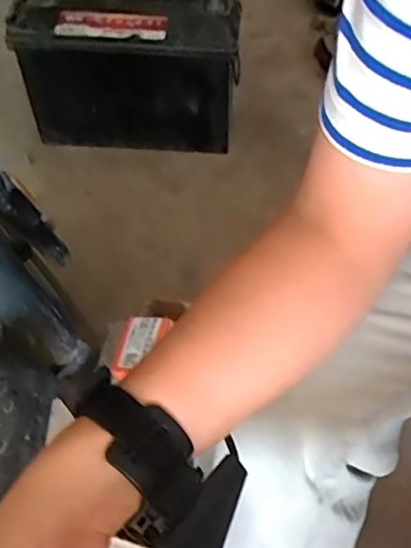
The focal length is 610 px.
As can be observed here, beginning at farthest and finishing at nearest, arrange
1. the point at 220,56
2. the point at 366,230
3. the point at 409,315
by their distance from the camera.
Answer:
the point at 220,56 > the point at 409,315 > the point at 366,230

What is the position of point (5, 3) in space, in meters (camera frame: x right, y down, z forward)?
(-0.501, -0.662, 1.766)

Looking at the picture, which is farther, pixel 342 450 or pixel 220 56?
pixel 220 56

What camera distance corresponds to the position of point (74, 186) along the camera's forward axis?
121.6 cm

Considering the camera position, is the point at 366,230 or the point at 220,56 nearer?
the point at 366,230

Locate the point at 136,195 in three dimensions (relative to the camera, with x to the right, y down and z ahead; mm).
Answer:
(-128, -138, 1221)

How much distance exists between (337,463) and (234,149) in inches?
37.35

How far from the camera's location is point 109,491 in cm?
26.2

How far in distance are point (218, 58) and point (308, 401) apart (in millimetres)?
882

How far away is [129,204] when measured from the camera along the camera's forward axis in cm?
121.1

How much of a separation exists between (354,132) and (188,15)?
0.98 meters

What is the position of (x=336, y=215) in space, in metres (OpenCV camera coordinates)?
(0.069, -0.029, 0.329)

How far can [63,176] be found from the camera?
48.61 inches

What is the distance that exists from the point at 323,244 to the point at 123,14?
970 millimetres

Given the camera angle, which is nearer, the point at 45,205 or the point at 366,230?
the point at 366,230

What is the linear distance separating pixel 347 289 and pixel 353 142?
74 millimetres

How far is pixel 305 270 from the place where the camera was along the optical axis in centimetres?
32.4

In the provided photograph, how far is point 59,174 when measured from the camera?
1240 millimetres

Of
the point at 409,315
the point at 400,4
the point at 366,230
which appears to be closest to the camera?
the point at 400,4

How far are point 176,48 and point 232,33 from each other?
3.94 inches

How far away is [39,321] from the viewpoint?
0.68 meters

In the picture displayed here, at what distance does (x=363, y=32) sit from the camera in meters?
0.28

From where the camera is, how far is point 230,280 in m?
0.33
